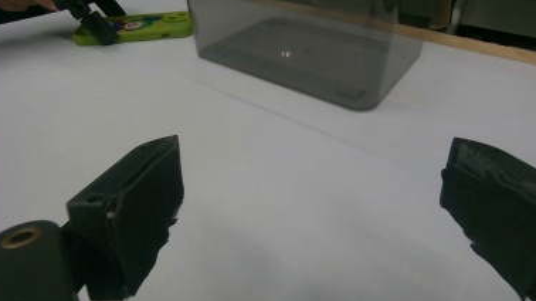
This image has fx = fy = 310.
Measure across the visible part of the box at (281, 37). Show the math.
Real size ≈ 22.6 cm
Endpoints: (194, 37), (413, 37)
Apparent size = 413 - 194 = 219 px
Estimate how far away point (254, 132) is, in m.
0.252
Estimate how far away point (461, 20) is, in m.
1.446
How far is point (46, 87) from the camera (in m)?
0.315
